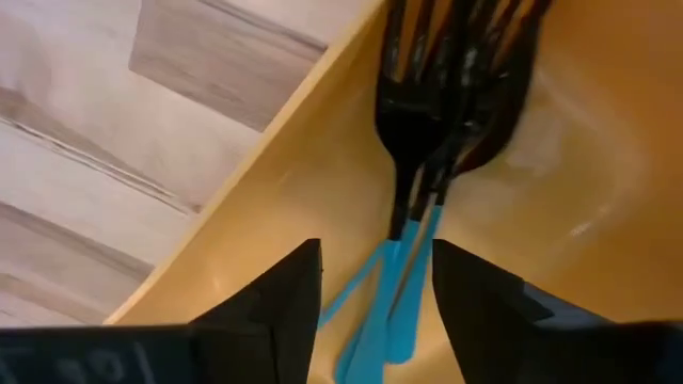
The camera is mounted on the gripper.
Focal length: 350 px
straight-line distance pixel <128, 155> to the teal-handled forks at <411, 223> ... 13.2 centimeters
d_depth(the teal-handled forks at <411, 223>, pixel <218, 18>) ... 2.4 centimeters
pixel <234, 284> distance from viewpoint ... 18.0 centimeters
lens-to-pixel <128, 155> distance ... 15.6 centimeters
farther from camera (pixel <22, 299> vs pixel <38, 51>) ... Pixel <22, 299>
